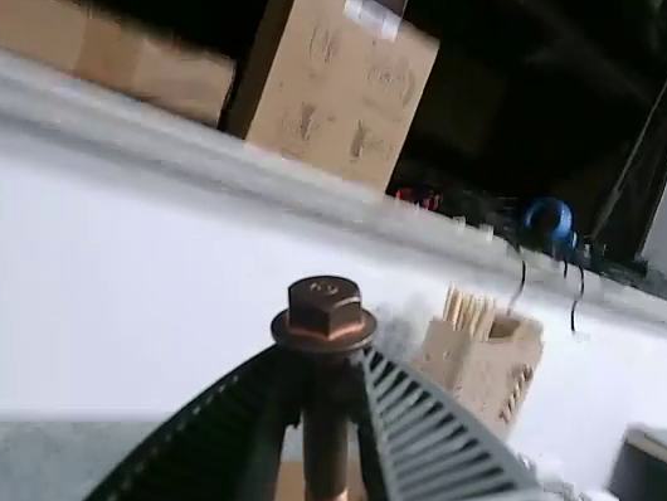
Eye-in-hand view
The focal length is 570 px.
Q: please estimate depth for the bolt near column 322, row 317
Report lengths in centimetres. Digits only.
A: 11.4
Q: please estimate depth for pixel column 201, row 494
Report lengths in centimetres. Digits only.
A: 8.4
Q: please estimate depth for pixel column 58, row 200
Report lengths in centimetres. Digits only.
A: 42.9
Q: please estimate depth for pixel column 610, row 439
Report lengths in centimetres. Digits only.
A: 98.2
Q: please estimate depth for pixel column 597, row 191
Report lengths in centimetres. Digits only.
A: 98.4
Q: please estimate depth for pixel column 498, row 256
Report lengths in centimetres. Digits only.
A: 68.5
